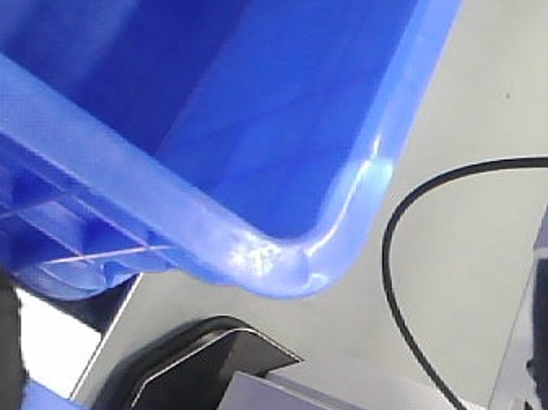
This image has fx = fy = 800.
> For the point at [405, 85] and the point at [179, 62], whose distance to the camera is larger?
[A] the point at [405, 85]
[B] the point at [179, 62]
[B] the point at [179, 62]
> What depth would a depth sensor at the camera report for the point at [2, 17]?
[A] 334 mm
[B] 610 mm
[A] 334 mm
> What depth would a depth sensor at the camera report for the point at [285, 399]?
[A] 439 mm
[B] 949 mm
[B] 949 mm
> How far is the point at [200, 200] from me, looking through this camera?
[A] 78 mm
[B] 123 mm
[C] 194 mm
[C] 194 mm
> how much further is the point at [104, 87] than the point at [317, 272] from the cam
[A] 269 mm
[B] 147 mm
[B] 147 mm
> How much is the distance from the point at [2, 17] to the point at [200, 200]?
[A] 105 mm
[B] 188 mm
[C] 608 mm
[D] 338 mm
[B] 188 mm
